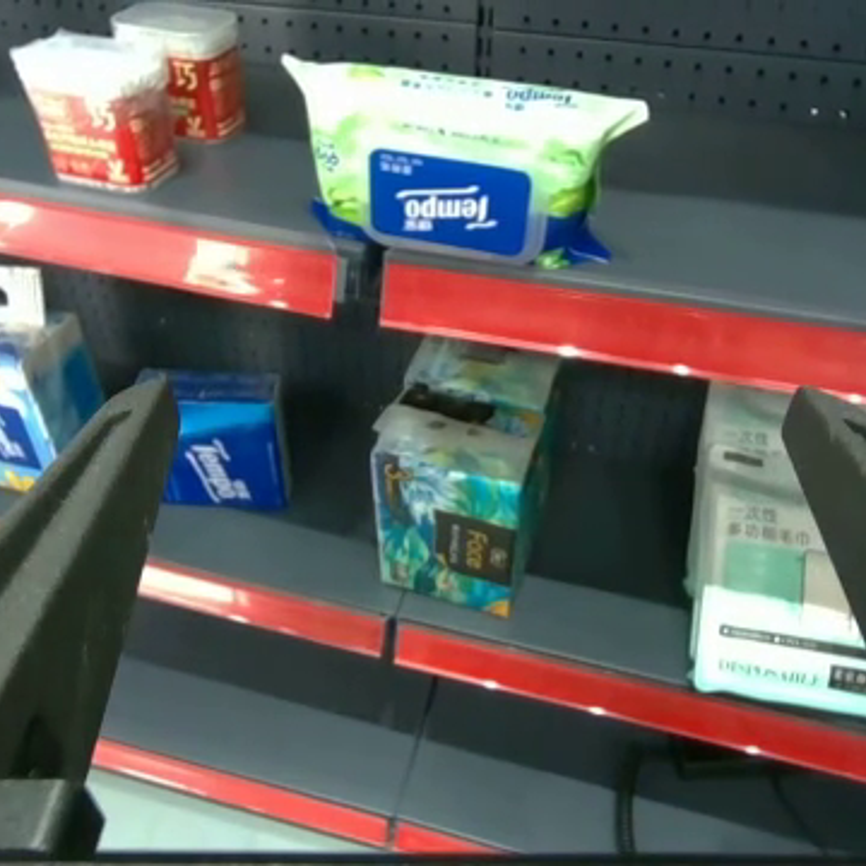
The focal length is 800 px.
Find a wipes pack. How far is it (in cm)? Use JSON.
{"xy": [458, 157], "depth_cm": 44.0}
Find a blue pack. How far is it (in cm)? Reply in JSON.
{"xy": [227, 470], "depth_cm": 82.7}
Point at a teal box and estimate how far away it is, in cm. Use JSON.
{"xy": [8, 374], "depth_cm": 75.7}
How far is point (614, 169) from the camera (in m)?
0.593
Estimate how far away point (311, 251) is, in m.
0.499
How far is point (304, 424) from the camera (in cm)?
95.6
